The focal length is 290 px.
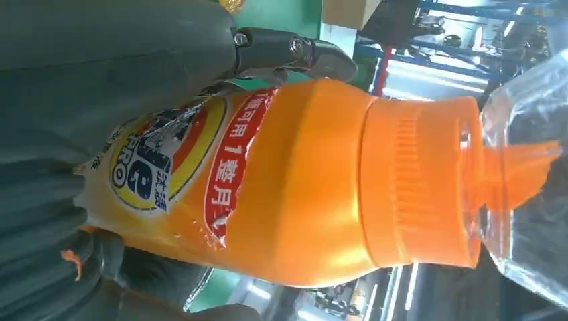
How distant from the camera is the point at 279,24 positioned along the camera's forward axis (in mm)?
633

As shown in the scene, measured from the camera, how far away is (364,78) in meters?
2.745

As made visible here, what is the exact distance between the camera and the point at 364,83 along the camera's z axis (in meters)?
2.773
